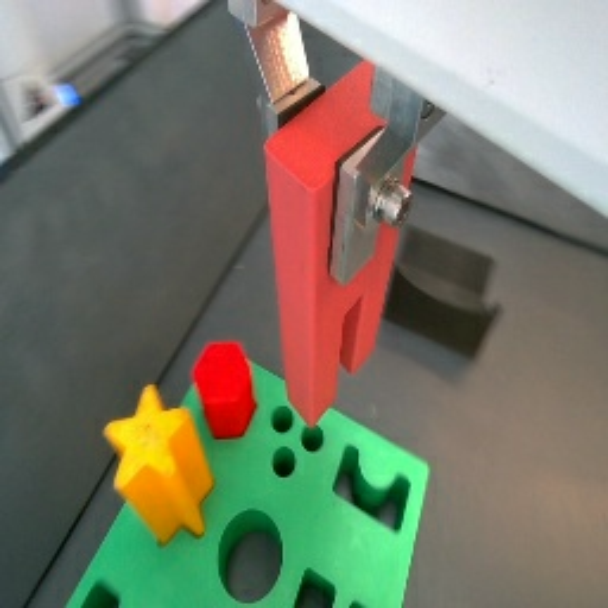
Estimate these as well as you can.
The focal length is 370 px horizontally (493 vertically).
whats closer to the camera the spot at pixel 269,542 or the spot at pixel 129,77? the spot at pixel 269,542
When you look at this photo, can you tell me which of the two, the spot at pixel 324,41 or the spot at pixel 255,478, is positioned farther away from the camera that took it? the spot at pixel 324,41
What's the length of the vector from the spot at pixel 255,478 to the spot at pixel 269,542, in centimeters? 5.6 cm
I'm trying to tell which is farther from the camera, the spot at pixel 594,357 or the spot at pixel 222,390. the spot at pixel 594,357
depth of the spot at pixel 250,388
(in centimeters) 33.2 cm
